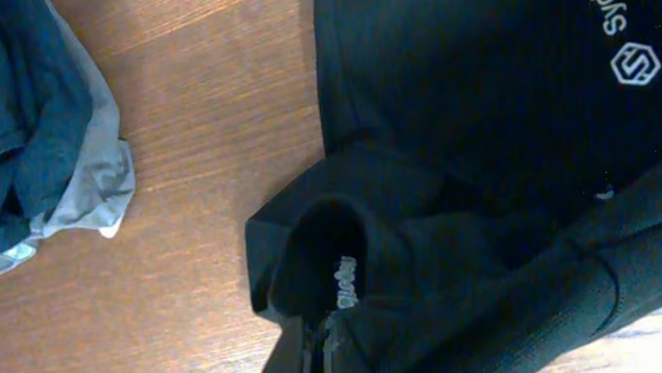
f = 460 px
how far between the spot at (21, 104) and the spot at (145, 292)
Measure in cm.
15.0 cm
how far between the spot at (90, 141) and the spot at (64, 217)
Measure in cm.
5.2 cm
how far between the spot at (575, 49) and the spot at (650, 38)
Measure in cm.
3.6 cm
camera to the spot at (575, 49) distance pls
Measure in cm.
24.9 cm
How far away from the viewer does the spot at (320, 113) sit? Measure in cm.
28.7 cm
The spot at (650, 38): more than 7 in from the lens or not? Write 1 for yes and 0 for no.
1
